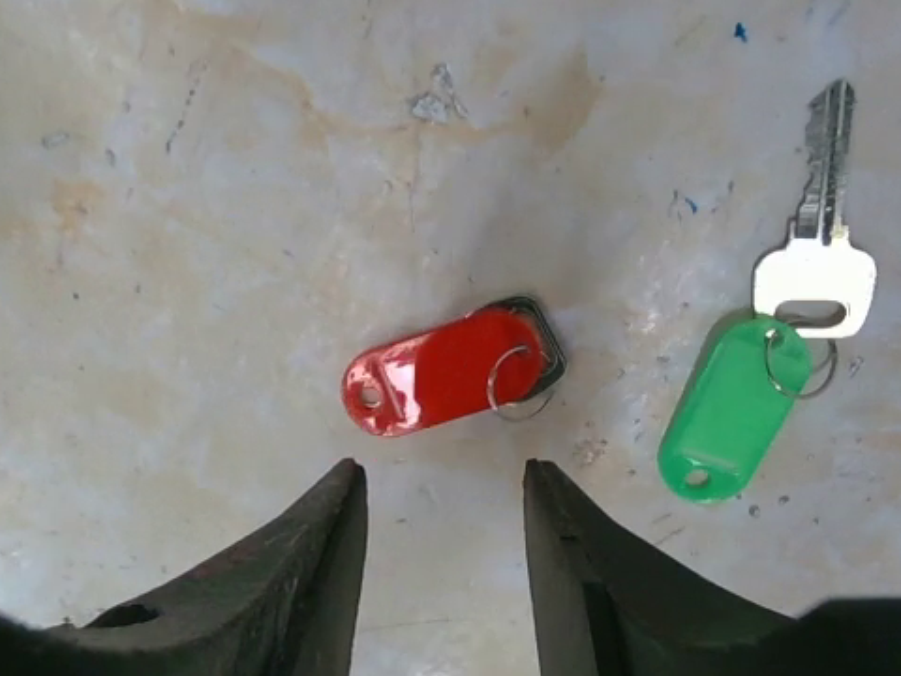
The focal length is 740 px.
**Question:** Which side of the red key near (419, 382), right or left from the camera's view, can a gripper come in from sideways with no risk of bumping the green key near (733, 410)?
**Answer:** left

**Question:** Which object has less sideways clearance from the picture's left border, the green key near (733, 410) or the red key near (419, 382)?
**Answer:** the red key

